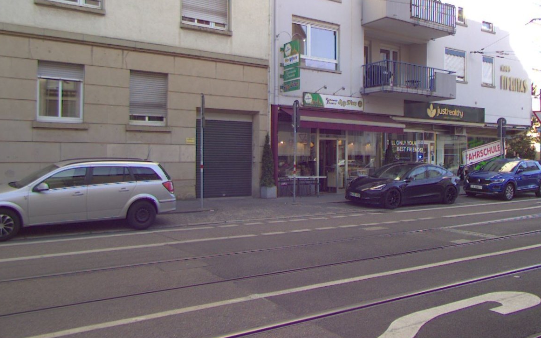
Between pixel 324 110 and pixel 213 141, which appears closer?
pixel 213 141

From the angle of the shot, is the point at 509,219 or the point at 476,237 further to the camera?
the point at 509,219

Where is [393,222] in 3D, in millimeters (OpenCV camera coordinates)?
(2752, 1148, 10231)

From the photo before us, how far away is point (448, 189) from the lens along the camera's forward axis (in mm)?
16208

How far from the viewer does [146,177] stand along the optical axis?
1062 cm

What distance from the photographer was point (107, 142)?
542 inches

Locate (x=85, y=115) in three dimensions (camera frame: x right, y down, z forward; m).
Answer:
(-5.34, -1.49, 13.41)

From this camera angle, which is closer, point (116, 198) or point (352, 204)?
point (116, 198)

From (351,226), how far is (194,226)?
341 cm

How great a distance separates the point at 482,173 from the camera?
17776mm

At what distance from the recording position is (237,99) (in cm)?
1597

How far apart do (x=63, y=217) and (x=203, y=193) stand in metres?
6.43

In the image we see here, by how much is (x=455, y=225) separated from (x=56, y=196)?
27.2ft

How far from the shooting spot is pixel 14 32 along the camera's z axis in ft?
40.7

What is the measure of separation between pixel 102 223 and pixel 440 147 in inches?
750

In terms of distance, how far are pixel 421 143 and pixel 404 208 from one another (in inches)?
483

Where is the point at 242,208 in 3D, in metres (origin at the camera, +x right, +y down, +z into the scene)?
(-0.78, 1.08, 13.12)

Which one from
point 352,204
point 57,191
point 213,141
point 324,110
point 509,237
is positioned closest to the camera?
point 509,237

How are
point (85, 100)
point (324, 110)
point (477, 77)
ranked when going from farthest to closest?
1. point (477, 77)
2. point (324, 110)
3. point (85, 100)

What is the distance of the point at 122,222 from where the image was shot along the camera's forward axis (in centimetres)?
1076

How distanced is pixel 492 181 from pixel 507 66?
33.5 feet

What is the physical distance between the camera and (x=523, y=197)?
1655 centimetres

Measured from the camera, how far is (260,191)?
53.6ft
